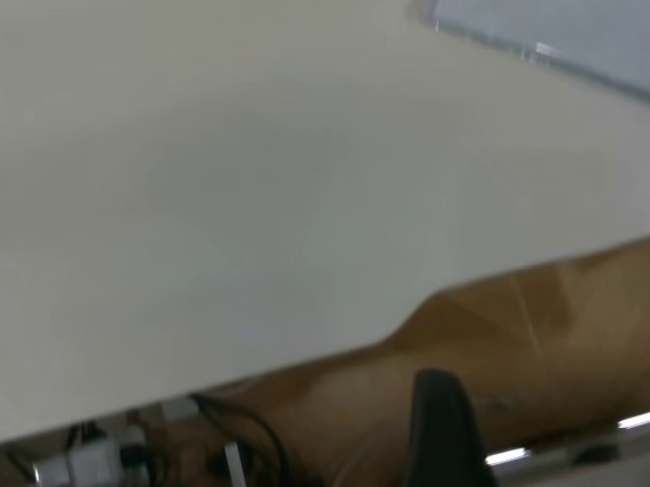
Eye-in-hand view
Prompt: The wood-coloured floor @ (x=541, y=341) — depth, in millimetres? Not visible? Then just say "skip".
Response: 1248 mm.

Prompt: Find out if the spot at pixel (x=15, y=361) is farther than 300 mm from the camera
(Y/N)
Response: Y.

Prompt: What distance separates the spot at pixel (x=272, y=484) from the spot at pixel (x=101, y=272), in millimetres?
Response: 831 mm.

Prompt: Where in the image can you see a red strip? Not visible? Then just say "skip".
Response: skip

